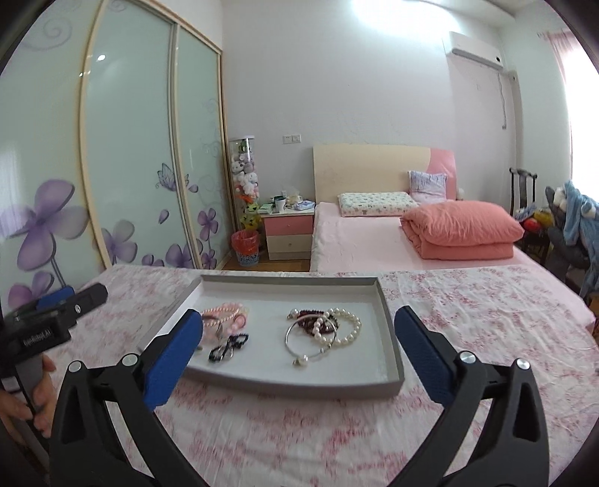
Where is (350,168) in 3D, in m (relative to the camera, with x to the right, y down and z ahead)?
(0.482, -0.707, 2.063)

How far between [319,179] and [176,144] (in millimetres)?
1315

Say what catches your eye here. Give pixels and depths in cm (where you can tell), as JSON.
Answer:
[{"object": "nightstand", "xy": [288, 232], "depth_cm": 206.1}, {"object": "thin silver bangle", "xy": [300, 346]}, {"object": "folded quilt", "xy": [464, 229], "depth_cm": 95.8}, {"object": "sliding wardrobe", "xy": [131, 168], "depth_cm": 98.5}, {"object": "shallow grey-white tray", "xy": [389, 352], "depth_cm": 24.6}, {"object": "red bin", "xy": [245, 247], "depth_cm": 202.2}]

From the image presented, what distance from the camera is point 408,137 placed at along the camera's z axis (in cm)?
194.2

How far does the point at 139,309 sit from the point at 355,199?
1.79m

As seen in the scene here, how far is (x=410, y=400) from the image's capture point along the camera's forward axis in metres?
0.18

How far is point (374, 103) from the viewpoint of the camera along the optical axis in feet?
6.12

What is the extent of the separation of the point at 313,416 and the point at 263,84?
2.48 metres

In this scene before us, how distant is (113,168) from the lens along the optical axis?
0.85m

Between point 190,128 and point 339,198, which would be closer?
point 190,128

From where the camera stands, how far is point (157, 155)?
1.20 m

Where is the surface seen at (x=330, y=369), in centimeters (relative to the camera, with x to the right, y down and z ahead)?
(3.7, 14.9, 24.3)

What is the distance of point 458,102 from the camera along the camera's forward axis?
169.4cm

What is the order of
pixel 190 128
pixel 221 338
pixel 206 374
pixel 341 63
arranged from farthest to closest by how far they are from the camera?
pixel 341 63 → pixel 190 128 → pixel 221 338 → pixel 206 374

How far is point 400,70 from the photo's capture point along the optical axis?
5.516ft

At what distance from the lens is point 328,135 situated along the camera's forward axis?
80.34 inches

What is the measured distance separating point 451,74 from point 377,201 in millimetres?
1813

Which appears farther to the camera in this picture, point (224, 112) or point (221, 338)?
point (224, 112)
